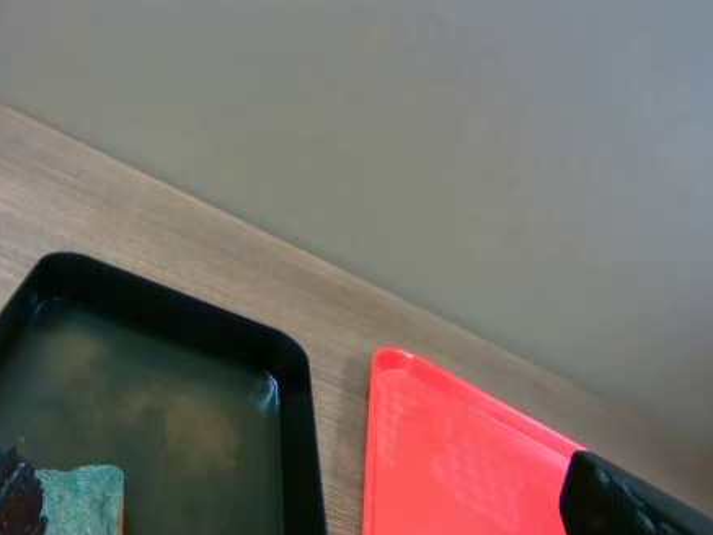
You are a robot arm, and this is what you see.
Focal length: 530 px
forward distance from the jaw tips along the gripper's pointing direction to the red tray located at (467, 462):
25.7cm
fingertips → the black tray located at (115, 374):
25.6cm
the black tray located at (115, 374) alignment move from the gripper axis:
11.3cm to the left, 11.4cm down
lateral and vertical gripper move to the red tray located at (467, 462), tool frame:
13.7cm to the right, 24.1cm down
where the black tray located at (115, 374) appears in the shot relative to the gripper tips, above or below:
above
